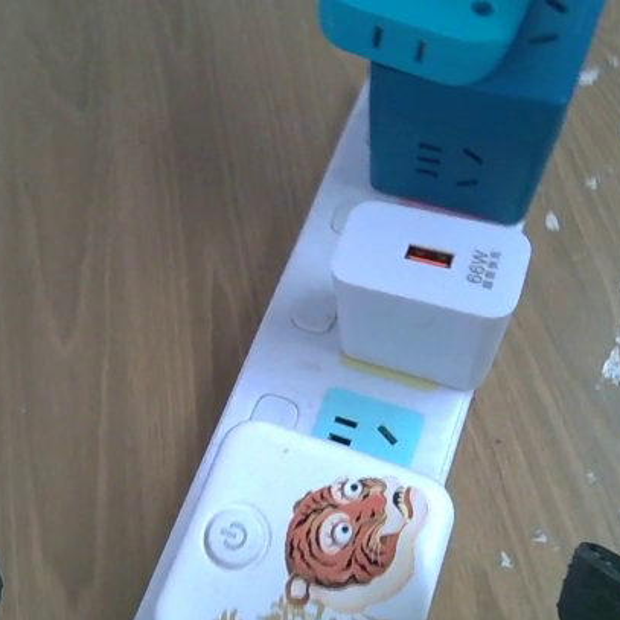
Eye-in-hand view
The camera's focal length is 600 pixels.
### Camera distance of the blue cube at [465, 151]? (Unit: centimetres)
It's about 19.2 centimetres away.

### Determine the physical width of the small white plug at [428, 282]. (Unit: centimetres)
roughly 4.9 centimetres

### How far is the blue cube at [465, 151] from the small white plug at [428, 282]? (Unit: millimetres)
Straight line: 62 millimetres.

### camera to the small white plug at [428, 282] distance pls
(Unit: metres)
The camera is 0.158 metres from the small white plug at [428, 282].

